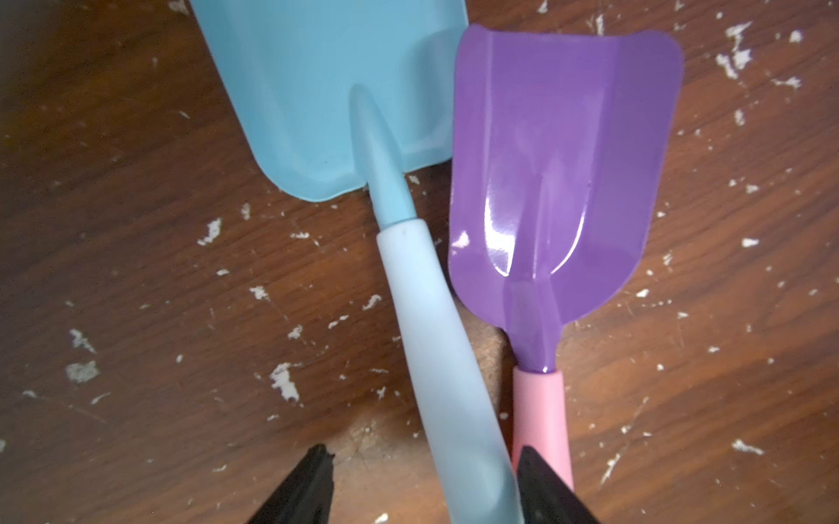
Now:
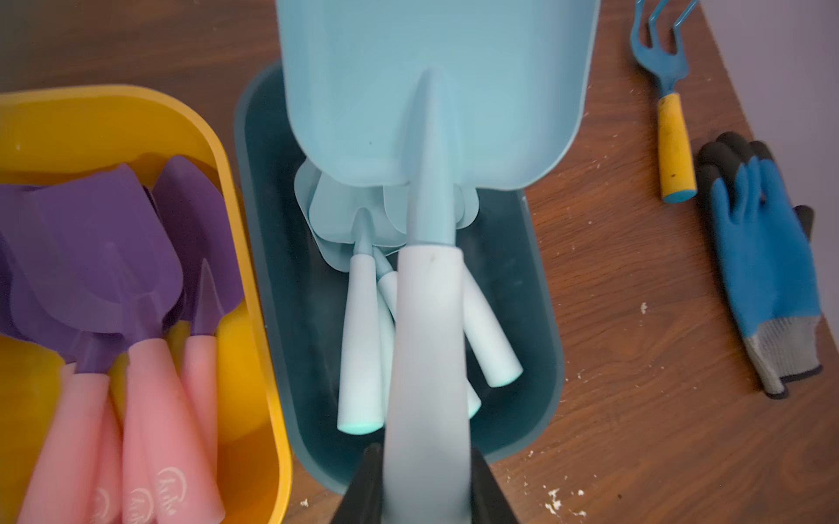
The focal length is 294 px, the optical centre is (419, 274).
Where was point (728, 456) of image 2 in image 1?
out of view
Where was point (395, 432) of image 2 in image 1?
moved
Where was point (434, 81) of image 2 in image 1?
moved
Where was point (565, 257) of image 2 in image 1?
out of view
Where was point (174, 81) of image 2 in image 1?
out of view
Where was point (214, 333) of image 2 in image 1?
out of view
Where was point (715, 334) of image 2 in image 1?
out of view
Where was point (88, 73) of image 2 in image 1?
out of view
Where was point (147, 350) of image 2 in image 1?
out of view
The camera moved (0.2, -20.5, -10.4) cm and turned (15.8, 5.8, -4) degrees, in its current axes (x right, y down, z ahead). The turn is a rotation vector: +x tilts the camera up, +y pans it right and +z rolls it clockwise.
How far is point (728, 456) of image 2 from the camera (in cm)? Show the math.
Same point in image 1: out of view, so can't triangulate
Depth by eye ≈ 28.4 cm
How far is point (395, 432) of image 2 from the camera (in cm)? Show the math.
Same point in image 1: it moved, so can't triangulate
Depth by eye ≈ 7.2 cm
